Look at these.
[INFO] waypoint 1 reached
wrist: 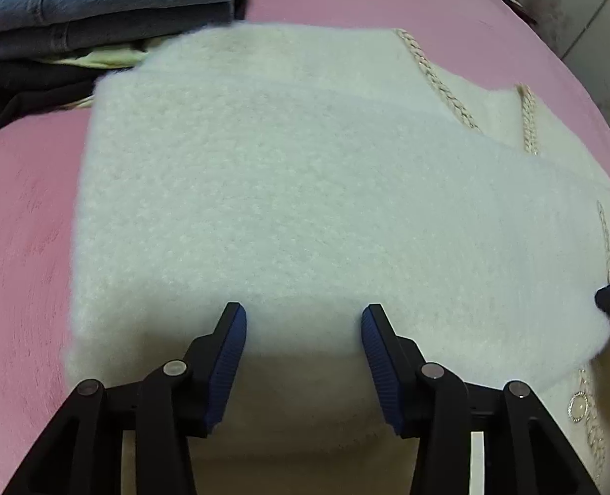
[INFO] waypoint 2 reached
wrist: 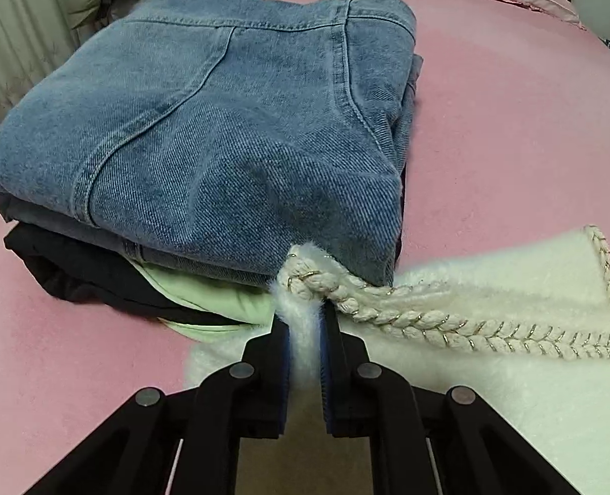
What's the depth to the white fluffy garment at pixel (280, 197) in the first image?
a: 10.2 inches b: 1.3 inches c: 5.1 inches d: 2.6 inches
c
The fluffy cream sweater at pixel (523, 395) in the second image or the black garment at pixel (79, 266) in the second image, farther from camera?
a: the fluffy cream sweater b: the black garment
b
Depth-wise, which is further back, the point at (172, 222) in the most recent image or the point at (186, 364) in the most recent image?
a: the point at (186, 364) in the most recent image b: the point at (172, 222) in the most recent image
a
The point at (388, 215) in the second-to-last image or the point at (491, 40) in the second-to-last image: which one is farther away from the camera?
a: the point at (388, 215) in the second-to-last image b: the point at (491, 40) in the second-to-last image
b
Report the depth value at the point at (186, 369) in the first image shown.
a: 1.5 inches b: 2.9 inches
b
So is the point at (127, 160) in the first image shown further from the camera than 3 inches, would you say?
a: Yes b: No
a
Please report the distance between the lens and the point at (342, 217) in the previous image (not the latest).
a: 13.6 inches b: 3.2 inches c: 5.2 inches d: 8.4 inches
c
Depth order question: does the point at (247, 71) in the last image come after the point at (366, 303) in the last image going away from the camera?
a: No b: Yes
b
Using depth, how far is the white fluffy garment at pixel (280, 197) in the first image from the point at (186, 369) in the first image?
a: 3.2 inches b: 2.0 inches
a
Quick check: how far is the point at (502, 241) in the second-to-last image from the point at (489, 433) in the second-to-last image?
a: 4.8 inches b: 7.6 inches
a
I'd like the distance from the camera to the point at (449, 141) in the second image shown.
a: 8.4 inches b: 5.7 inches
a
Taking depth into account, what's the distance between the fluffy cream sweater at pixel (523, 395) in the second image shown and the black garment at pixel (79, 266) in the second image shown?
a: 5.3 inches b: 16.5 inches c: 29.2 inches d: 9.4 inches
d
